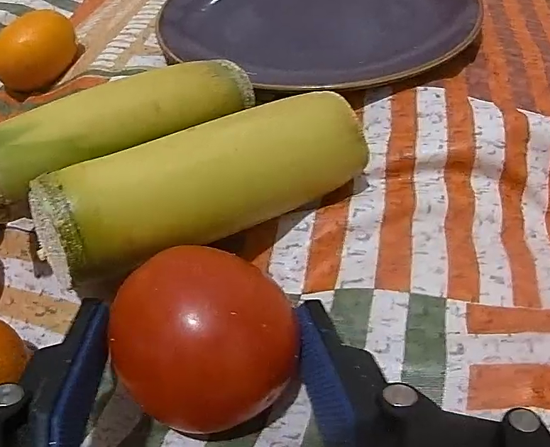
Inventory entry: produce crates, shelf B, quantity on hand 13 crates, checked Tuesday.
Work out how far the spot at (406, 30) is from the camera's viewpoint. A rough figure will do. Along the camera's viewing axis, the spot at (406, 30) is 221 mm out.
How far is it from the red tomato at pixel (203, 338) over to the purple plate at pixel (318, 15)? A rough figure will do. The actual distance between the red tomato at pixel (203, 338) and the purple plate at pixel (318, 15) is close to 223 mm.
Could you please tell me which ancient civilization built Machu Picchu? The Inca
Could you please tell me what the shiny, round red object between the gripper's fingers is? A tomato
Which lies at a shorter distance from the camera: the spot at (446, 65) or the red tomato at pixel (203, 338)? Depth-wise, of the spot at (446, 65) and the red tomato at pixel (203, 338), the nearer is the red tomato at pixel (203, 338).
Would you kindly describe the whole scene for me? A round red tomato sits between the dark fingers of a gripper, with two pale yellow-green cylindrical pieces lying just behind it. A dark purplish plate is at the top, and small orange round items are partly visible at the left. Everything rests on a patterned cloth in orange, white and green.
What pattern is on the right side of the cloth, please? Orange and white stripes
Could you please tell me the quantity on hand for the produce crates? 13 crates
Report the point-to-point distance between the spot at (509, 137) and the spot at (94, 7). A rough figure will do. Straight-line distance, the spot at (509, 137) to the spot at (94, 7): 336 mm.
